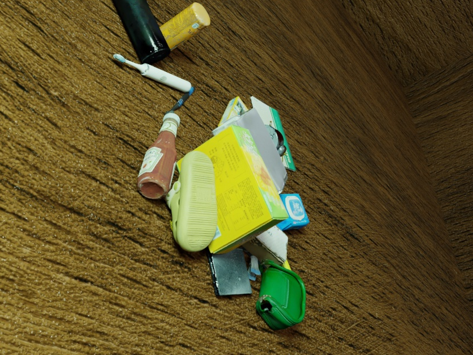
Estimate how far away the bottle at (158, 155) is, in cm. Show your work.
Opposite edges: (171, 111), (149, 198)
Actual size: about 17.4 cm
Apparent size = sqrt((171 - 149)^2 + (198 - 111)^2) = 90 px
Focal length: about 520 px
Distance from the camera = focal length * actual size / apparent size = 520 * 17.4 / 90 = 100.5 cm
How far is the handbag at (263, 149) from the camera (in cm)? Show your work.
Opposite edges: (214, 129), (283, 190)
Actual size: about 21.6 cm
Apparent size = sqrt((283 - 214)^2 + (190 - 129)^2) = 92 px
Distance from the camera = focal length * actual size / apparent size = 520 * 21.6 / 92 = 122.1 cm
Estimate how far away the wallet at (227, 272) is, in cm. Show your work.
Opposite edges: (236, 248), (245, 294)
Actual size: about 9.5 cm
Apparent size = sqrt((245 - 236)^2 + (294 - 248)^2) = 47 px
Distance from the camera = focal length * actual size / apparent size = 520 * 9.5 / 47 = 105.1 cm
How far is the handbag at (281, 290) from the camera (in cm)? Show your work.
Opposite edges: (274, 262), (274, 329)
Actual size: about 14.5 cm
Apparent size = 329 - 262 = 67 px
Distance from the camera = focal length * actual size / apparent size = 520 * 14.5 / 67 = 112.5 cm
